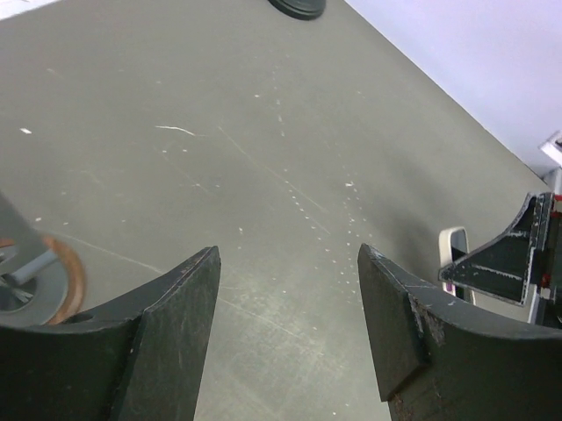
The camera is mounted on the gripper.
<question>Depth check: which is nearer the camera, the spot at pixel (237, 82) or the spot at pixel (360, 100)?
1) the spot at pixel (237, 82) 2) the spot at pixel (360, 100)</question>
<answer>1</answer>
<question>is the spot at pixel (520, 100) further away than 30 inches from cam
1) No 2) Yes</question>
<answer>1</answer>
<question>how far away is the spot at pixel (387, 209) from the camera in this shot
1) 28 inches 2) 11 inches 3) 18 inches</question>
<answer>3</answer>
